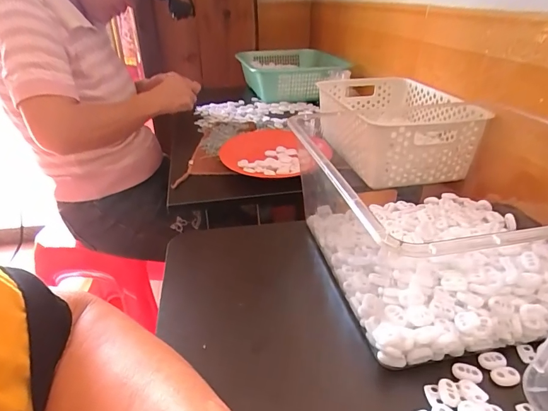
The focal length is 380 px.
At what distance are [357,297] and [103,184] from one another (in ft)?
2.078

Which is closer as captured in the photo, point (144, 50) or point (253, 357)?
point (253, 357)

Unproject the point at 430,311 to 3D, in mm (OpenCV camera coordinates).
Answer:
(137, 93, 335)

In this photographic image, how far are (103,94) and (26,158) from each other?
20.8cm

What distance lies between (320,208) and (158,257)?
53.1cm

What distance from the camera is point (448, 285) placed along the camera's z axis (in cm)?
35.7

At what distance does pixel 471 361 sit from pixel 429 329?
0.047 m

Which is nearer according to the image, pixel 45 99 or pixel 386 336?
pixel 386 336

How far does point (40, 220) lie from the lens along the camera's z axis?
0.840 metres

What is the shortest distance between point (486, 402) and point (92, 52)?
89.0 cm

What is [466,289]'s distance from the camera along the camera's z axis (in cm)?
35.3

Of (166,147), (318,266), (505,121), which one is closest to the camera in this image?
(318,266)

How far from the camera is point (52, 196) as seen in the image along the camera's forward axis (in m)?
0.817

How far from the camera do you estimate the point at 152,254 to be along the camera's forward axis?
90.8 cm

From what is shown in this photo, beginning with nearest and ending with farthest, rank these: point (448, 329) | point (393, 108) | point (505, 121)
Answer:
point (448, 329), point (505, 121), point (393, 108)

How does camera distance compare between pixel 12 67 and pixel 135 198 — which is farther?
pixel 135 198

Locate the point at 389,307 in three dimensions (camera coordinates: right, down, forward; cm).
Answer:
(10.5, 9.3, 34.8)

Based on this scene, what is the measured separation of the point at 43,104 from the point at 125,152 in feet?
0.812

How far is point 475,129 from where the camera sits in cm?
58.7

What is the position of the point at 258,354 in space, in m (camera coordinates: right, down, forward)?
(-0.018, 0.173, 0.444)

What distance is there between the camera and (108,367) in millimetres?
256

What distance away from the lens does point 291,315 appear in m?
0.439

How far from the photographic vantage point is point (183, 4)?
753 millimetres
